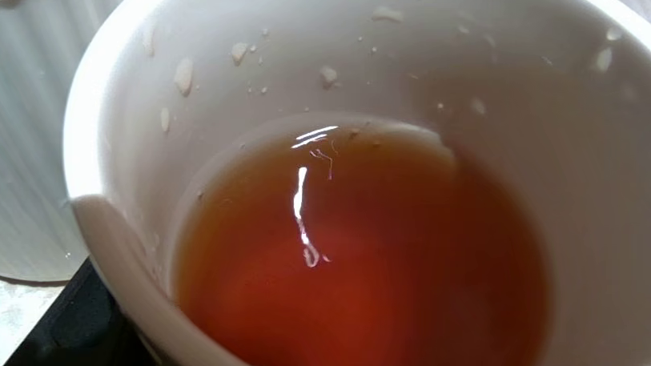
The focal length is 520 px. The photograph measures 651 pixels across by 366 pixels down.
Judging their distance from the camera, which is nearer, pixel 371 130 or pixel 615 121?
pixel 615 121

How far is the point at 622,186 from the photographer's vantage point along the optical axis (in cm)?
9.6

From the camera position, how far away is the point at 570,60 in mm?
101

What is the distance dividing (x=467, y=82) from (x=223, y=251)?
0.222 ft

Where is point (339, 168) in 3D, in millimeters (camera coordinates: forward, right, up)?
(131, 3, 3)

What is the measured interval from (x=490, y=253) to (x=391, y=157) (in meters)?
0.033

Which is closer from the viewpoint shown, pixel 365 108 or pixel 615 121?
pixel 615 121

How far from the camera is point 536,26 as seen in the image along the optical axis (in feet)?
0.338

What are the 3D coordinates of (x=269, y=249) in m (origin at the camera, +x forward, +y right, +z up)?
(0.124, -0.014, -0.016)

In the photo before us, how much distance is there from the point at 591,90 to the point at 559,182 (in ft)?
0.068

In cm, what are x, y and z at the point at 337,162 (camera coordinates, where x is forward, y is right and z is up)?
(13.1, 0.3, 0.5)

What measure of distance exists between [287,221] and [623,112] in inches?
2.85

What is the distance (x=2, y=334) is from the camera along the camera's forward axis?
0.486 feet

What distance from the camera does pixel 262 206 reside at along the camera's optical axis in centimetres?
12.6

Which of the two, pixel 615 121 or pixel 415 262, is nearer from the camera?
pixel 615 121

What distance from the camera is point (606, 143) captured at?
3.91 inches

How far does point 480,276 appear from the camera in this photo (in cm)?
12.4

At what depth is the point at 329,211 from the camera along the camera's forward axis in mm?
128

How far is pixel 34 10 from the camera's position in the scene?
0.282 ft
